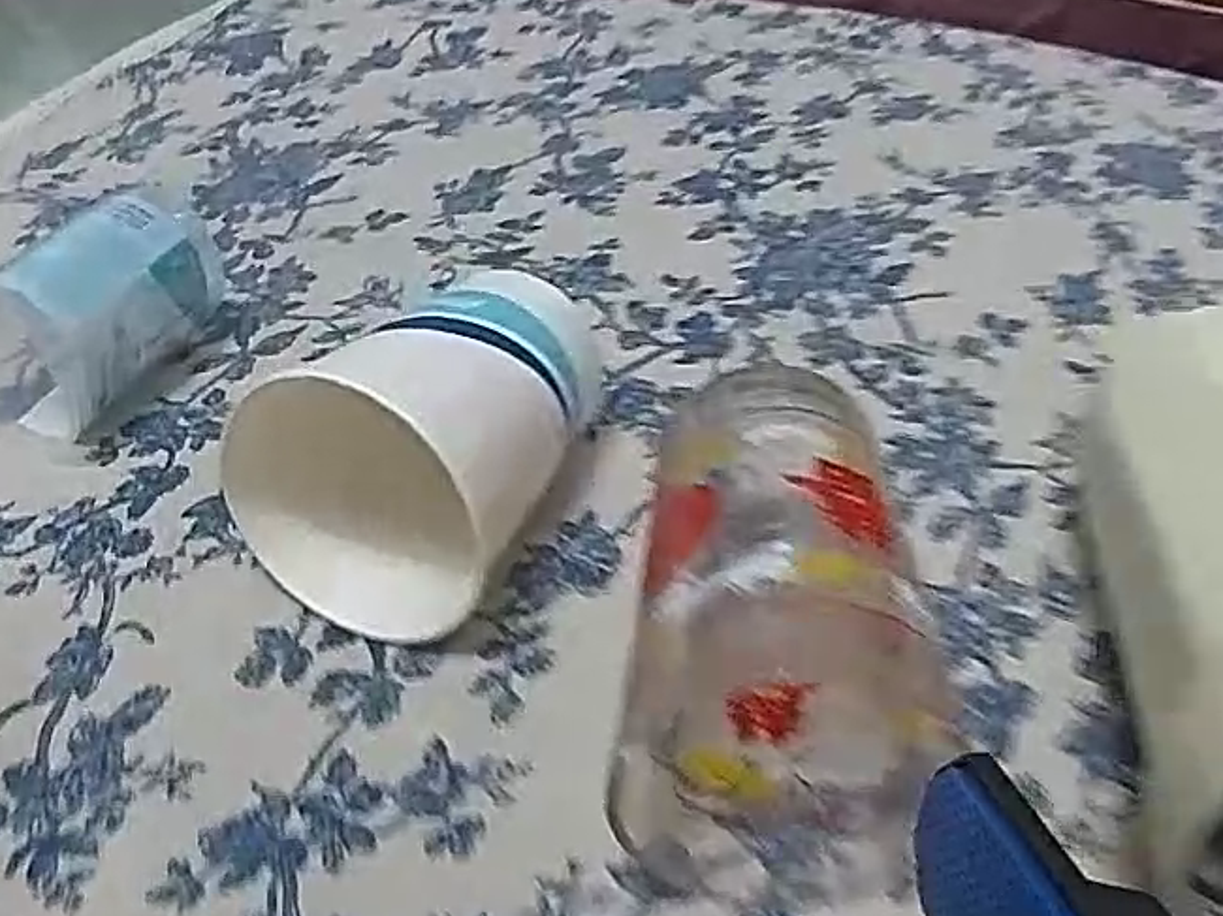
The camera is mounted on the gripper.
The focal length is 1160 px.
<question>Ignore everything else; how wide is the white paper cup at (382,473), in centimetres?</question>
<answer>roughly 6.0 cm</answer>
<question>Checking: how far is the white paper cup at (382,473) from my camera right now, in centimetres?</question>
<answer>Estimated at 25.2 cm.</answer>
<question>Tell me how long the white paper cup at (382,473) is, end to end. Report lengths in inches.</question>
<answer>Probably 3.8 in.</answer>
